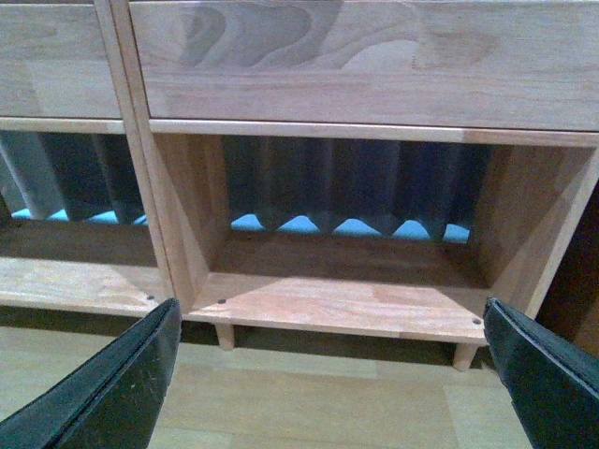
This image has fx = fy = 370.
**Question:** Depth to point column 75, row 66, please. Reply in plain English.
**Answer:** Point column 75, row 66 lies at roughly 441 mm from the camera.

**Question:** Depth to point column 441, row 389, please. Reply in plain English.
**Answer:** Point column 441, row 389 lies at roughly 671 mm from the camera.

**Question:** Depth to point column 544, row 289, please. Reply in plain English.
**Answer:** Point column 544, row 289 lies at roughly 532 mm from the camera.

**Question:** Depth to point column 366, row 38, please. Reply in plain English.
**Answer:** Point column 366, row 38 lies at roughly 390 mm from the camera.

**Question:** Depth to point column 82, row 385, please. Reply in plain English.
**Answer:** Point column 82, row 385 lies at roughly 68 mm from the camera.

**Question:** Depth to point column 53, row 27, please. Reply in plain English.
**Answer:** Point column 53, row 27 lies at roughly 421 mm from the camera.

